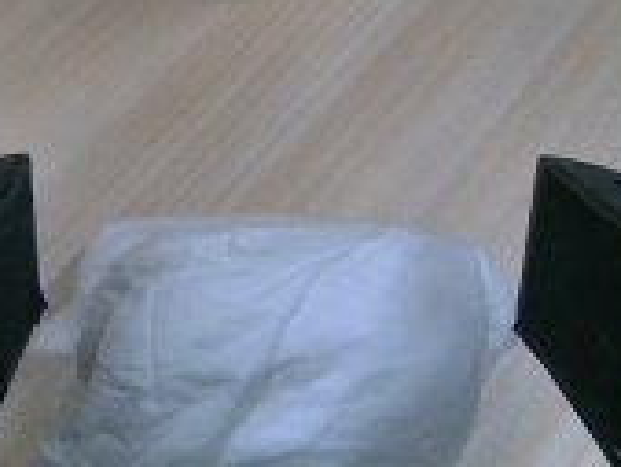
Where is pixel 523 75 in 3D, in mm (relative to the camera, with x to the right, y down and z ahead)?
(45, -34, 175)

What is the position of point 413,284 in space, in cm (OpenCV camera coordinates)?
(1.2, 0.6, 10.1)

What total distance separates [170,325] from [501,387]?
7.6 centimetres

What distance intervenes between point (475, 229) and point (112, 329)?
8.6 centimetres

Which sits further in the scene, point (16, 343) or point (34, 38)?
point (34, 38)

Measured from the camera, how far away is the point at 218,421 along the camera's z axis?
92mm

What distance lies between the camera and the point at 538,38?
0.588 ft

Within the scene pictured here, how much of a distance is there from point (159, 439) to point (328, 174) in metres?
0.078

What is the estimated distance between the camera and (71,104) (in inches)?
6.05

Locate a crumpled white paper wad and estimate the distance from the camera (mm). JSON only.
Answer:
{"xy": [266, 410], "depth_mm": 93}

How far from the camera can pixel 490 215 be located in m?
0.162

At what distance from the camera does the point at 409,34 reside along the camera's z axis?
6.83 inches

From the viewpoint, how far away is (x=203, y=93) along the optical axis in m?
0.160

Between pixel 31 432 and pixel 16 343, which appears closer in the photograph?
pixel 16 343

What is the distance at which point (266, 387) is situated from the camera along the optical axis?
0.307 feet

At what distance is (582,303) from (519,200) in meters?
0.074

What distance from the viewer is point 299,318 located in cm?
9.6

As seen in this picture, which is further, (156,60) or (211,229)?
(156,60)
